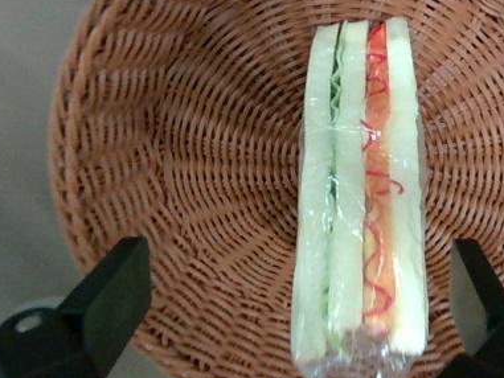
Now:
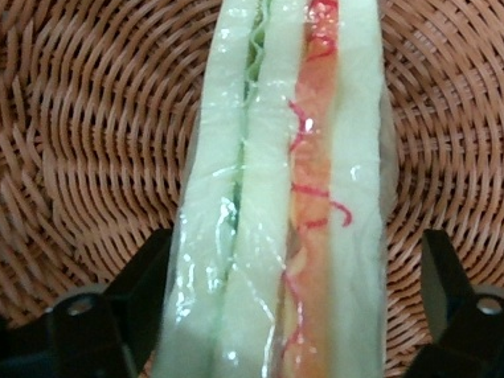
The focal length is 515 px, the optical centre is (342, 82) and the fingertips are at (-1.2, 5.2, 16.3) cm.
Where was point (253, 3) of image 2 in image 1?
[330, 56]
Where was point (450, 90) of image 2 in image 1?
[456, 112]
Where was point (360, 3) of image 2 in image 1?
[402, 58]
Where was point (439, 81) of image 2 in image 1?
[449, 105]
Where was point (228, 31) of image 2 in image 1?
[316, 75]
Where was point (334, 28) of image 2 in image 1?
[385, 74]
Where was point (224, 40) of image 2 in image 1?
[314, 81]
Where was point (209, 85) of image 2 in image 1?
[308, 110]
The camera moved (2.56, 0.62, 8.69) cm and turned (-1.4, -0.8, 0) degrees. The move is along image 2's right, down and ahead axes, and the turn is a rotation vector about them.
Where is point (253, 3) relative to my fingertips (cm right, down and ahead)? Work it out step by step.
Same point in image 1: (330, 56)
Lens distortion: small
Without the rotation = (330, 56) rotated by (1.4, 0.8, 0) degrees = (337, 43)
Shift in x = 337 - 253 = 84 px
Pixels from centre = 337 - 342 = -5 px
Depth = (focal length * move right - pixels from centre * move ahead) / shift = (515 * 2.56 - (-5) * 8.69) / 84 = (1318.4 - (-43.45)) / 84 = 1361.85 / 84 = 16.2 cm
Right of the camera = (x - centre x) * depth / focal length = (253 - 342) * 16.2 / 515 = -2.8 cm
Down from the camera = (y - centre y) * depth / focal length = (3 - 82) * 16.2 / 515 = -2.5 cm
From the fingertips = (right, down, depth) - fingertips = (-2.8, -2.5, 16.2) - (-1.2, 5.2, 16.3) = (-1.6, -7.7, -0.1) cm
Between the fingers? no
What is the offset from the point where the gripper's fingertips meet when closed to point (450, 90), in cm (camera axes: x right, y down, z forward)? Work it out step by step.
Same point in image 1: (456, 112)
Lens distortion: small, but there's too little parallax to triangulate reliably
Depth: about 19.1 cm
Right of the camera = (x - centre x) * depth / focal length = (450 - 342) * 19.1 / 515 = 4.0 cm
Down from the camera = (y - centre y) * depth / focal length = (90 - 82) * 19.1 / 515 = 0.3 cm
From the fingertips = (right, down, depth) - fingertips = (4.0, 0.3, 19.1) - (-1.2, 5.2, 16.3) = (5.2, -4.9, 2.8) cm
Between the fingers? no
